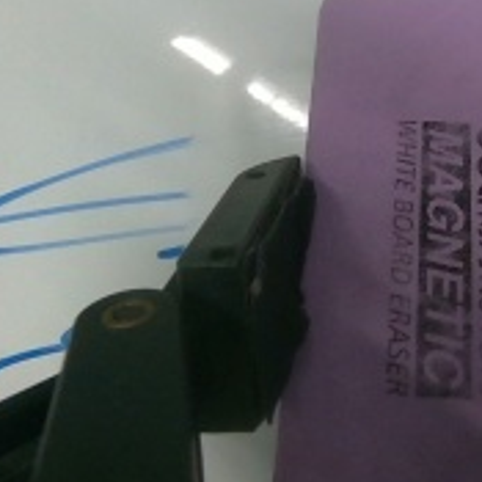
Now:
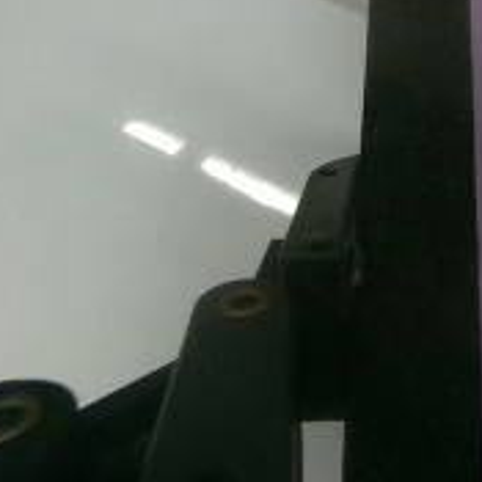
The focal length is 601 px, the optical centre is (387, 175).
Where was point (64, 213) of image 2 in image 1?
hidden
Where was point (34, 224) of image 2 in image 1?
hidden
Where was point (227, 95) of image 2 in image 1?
hidden
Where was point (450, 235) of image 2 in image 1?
moved
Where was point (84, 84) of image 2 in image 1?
[274, 48]
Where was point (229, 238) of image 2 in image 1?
hidden
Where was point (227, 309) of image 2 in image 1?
on the gripper
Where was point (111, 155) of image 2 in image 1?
hidden
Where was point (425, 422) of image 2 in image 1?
moved
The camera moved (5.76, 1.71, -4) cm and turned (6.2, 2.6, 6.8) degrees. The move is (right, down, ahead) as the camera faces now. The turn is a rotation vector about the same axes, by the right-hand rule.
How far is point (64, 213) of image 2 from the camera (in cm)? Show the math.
Same point in image 1: hidden, so can't triangulate
Estimated depth ≈ 16.4 cm
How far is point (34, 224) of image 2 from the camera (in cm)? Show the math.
Same point in image 1: hidden, so can't triangulate
Estimated depth ≈ 16.2 cm
